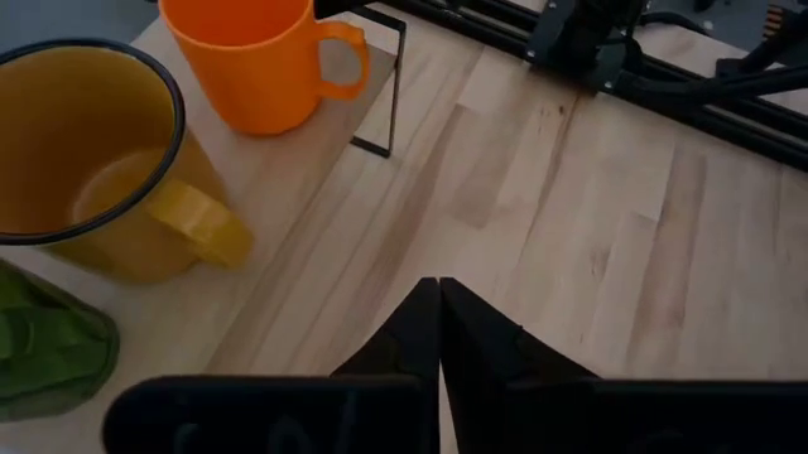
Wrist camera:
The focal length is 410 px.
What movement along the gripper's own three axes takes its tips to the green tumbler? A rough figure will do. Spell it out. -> left seventeen centimetres, then down five centimetres, then forward six centimetres
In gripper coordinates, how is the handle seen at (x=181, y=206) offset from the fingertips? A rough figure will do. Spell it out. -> left twelve centimetres, then up zero centimetres, then forward nine centimetres
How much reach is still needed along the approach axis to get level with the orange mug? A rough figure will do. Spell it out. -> seventeen centimetres
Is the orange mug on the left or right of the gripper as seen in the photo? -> left
